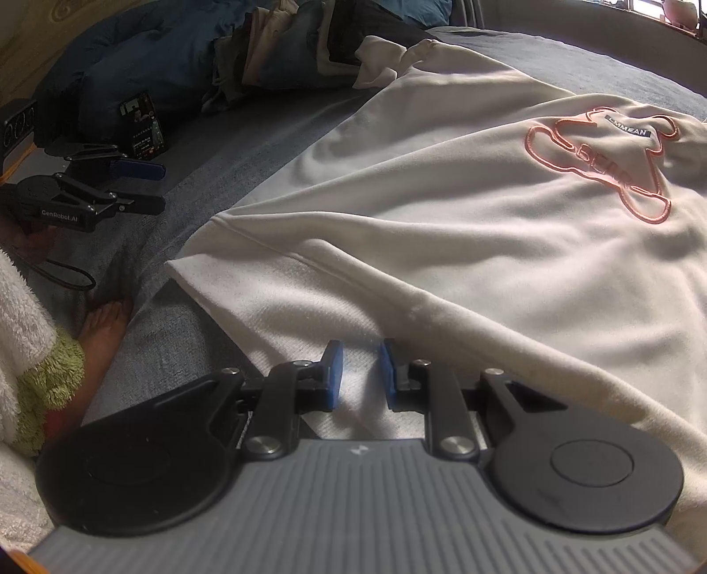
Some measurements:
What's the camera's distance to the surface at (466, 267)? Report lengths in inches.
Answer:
About 6.9 inches.
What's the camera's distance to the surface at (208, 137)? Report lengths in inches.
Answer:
About 19.3 inches.
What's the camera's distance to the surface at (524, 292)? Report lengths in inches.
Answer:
About 6.0 inches.
